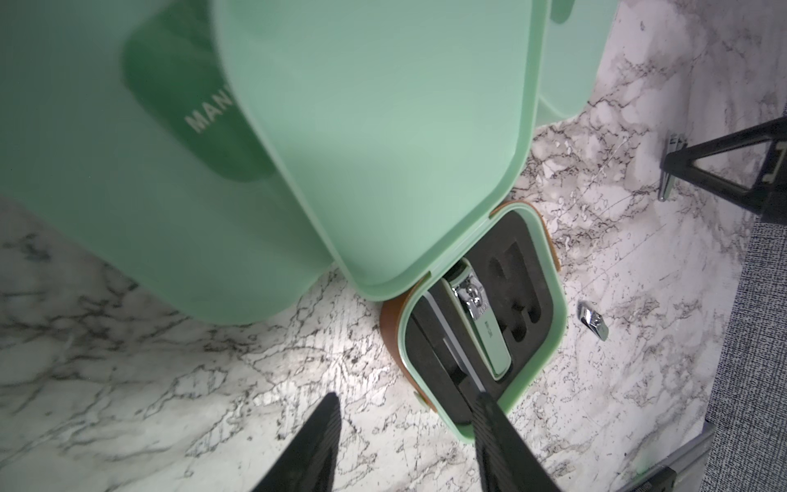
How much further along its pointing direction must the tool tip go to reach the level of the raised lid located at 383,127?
0.7 inches.
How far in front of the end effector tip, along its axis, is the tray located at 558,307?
3.2 inches.
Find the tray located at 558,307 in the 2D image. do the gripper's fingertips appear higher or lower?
Lower.
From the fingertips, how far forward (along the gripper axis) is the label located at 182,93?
0.6 inches.
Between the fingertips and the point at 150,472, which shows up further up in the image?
The fingertips.
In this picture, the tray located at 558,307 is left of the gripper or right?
Right.
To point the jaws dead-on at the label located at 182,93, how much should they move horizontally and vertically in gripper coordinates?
Left 2.1 inches, then up 3.5 inches.
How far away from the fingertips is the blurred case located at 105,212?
3.8 inches.
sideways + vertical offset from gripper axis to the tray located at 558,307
Right 4.0 inches, then down 0.9 inches.
